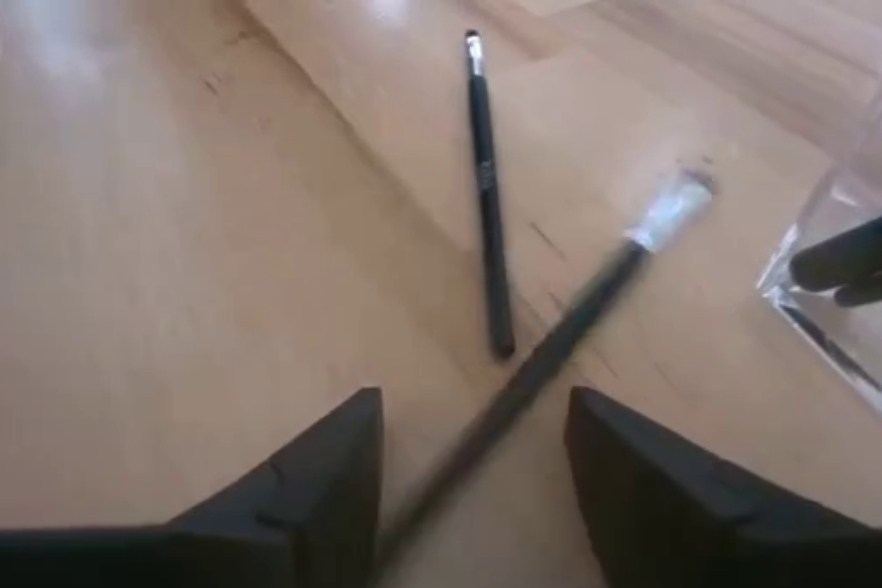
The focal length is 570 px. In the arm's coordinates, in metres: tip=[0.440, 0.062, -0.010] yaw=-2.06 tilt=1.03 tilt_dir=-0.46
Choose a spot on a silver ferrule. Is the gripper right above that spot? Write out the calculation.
Silver ferrule: at (670, 211)
Going straight down, the gripper lands at: (482, 425)
Error right in the image ≈ 0.053 m
Error up in the image ≈ 0.061 m
Image right, in the arm's axes = (cos(yaw), sin(yaw)) = (cos(-2.06), sin(-2.06)) = (-0.470, -0.883)
Image up, in the arm's axes = (-sin(yaw), cos(yaw)) = (0.883, -0.470)
Move = error right × image right + error up × image up = 0.053 × (-0.470, -0.883) + 0.061 × (0.883, -0.470) = (0.029, -0.075) m
New position = tip + move = (0.440, 0.062) + (0.029, -0.075) = (0.469, -0.013) m
Length of the move = √(0.029² + (-0.075)²) = 0.080 m
Lined up (within 0.02 m)? 0.080 ≥ 0.02, so no
